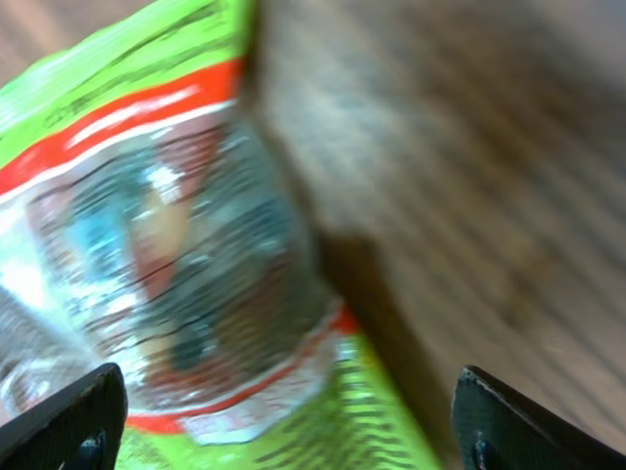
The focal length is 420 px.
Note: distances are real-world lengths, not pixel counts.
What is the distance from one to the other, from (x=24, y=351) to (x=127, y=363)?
52 mm

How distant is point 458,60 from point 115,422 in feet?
0.37

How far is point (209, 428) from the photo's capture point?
121 mm

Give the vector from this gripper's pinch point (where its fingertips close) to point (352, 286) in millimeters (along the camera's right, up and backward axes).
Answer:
(17, 20, -29)

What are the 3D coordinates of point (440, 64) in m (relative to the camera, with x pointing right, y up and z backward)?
(0.030, 0.040, -0.101)

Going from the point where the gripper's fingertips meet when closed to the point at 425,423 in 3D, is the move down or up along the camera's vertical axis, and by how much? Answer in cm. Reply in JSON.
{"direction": "down", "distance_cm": 2.4}

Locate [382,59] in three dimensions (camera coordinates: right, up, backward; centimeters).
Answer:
(1.7, 4.2, -10.3)

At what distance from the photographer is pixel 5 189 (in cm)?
11.8

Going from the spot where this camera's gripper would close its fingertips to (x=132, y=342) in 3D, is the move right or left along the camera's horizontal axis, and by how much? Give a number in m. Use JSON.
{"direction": "left", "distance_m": 0.044}

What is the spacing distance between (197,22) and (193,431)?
4.45 inches

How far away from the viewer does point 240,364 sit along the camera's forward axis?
0.12 metres

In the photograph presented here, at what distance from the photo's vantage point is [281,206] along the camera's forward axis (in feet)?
0.37

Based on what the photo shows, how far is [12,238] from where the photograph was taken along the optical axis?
0.12 metres

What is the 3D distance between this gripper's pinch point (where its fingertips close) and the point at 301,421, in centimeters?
3.3

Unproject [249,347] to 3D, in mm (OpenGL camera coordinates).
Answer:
(-17, -31, -114)

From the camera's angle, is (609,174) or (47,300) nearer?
(609,174)

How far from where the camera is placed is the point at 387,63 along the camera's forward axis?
0.338 ft

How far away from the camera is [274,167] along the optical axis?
114 millimetres

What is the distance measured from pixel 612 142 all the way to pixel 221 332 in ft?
0.34

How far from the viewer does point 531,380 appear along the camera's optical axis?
4.73 inches

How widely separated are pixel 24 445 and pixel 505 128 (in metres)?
0.11

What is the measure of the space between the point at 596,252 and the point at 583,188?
0.054ft

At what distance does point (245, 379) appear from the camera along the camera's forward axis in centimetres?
11.6
